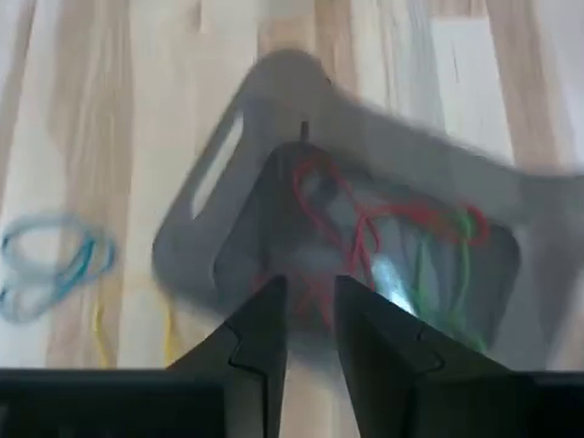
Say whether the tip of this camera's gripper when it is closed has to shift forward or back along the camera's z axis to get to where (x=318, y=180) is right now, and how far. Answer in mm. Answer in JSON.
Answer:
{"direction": "forward", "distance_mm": 157}

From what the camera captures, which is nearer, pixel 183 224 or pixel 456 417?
pixel 456 417

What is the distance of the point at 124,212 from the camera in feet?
0.857

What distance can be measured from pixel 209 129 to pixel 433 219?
163mm

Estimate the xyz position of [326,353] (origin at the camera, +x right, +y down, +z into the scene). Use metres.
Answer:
(0.021, 0.081, 0.240)

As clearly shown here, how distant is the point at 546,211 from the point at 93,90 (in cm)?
32.6

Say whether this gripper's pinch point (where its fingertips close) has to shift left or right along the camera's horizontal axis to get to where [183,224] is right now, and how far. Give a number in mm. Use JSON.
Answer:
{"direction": "left", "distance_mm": 78}

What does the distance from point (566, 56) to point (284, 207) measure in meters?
0.234

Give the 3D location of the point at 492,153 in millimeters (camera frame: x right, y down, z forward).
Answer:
(136, -44, 274)

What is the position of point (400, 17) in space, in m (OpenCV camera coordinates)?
(0.082, -0.152, 0.302)

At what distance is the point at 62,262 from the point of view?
0.252 metres

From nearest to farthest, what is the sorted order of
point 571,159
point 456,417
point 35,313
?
point 456,417 < point 35,313 < point 571,159

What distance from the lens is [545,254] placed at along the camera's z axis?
0.840 ft

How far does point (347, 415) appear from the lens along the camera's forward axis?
0.231 metres

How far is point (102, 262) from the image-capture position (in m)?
0.252

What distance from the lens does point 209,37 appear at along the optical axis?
297mm

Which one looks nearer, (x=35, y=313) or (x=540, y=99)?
(x=35, y=313)

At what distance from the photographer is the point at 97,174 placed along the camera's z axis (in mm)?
268

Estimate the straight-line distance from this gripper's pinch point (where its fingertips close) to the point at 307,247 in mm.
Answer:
145

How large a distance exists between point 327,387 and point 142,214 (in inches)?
6.35

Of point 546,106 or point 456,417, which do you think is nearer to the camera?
point 456,417

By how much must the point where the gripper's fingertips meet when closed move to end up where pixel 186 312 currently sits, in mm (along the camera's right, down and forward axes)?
(-72, 39, 136)

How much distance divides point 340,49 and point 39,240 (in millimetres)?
250

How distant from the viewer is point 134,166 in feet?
0.885

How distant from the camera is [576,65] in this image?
0.961 feet

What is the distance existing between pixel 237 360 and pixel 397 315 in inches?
1.42

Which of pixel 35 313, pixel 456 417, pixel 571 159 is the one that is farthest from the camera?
pixel 571 159
